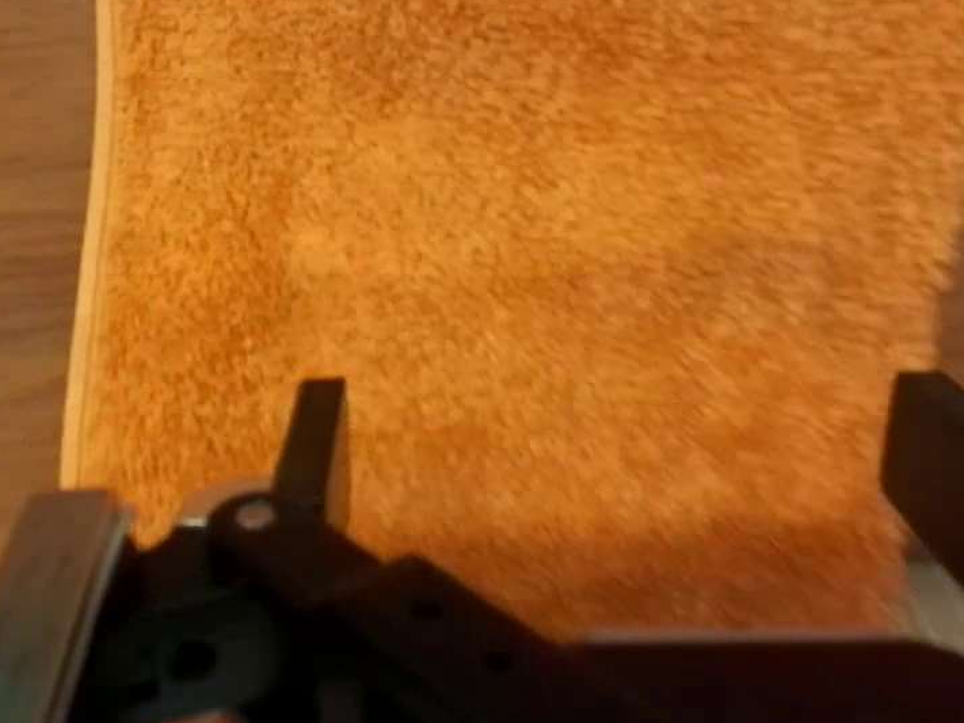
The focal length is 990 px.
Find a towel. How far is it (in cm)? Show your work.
Position in the image: (548, 67)
Edges: (88, 214), (958, 230)
Span in pixels = sqrt((958 - 88)^2 + (230 - 214)^2) = 870 px
Actual span ≈ 18.9 cm
Distance = focal length * actual span / span in pixels = 990 * 18.9 / 870 = 21.5 cm
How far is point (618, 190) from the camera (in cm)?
21.4
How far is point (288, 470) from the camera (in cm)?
12.7
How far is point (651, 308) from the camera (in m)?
0.21
